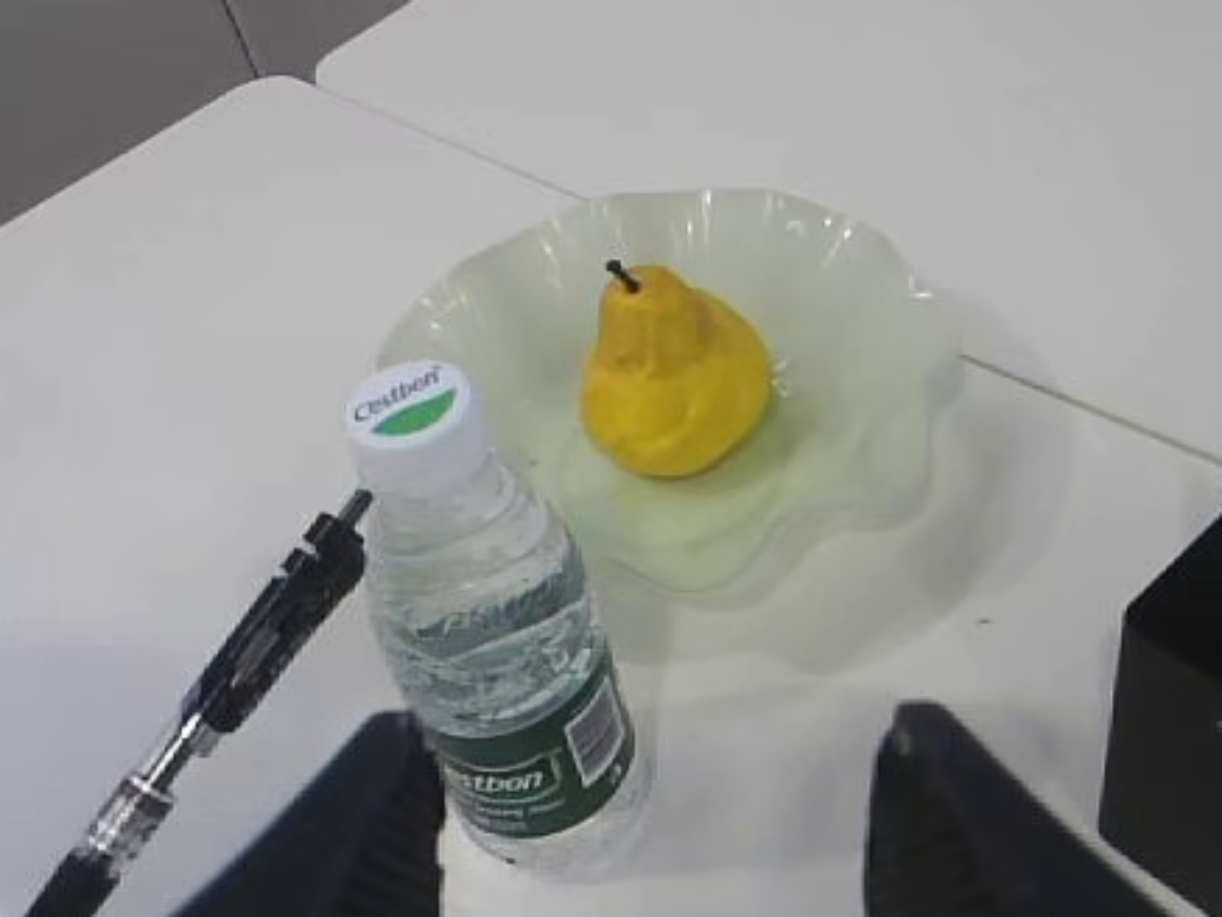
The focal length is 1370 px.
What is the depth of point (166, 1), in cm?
127.4
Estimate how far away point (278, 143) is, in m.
0.783
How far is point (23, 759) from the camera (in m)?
0.496
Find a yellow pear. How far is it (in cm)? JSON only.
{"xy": [680, 364], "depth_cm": 49.3}
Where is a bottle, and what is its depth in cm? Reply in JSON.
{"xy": [479, 602], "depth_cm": 33.9}
